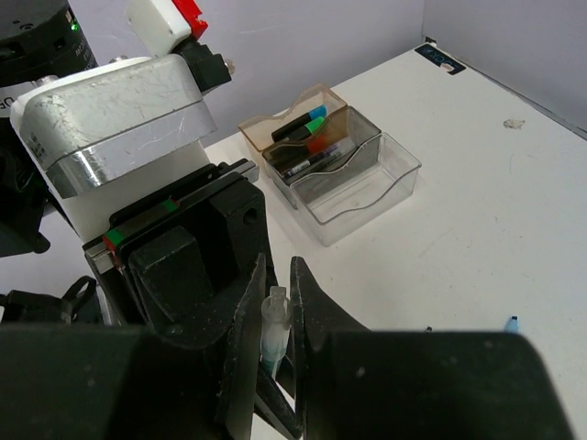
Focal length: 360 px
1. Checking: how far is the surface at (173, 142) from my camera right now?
About 94 mm.
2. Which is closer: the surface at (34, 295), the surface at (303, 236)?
The surface at (34, 295).
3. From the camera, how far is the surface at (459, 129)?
About 552 mm.
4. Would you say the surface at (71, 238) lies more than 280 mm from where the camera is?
Yep.
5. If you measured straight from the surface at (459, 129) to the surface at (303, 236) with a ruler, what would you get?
About 297 mm.
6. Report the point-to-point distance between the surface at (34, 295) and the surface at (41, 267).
About 225 mm.
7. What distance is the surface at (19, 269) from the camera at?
About 549 mm.
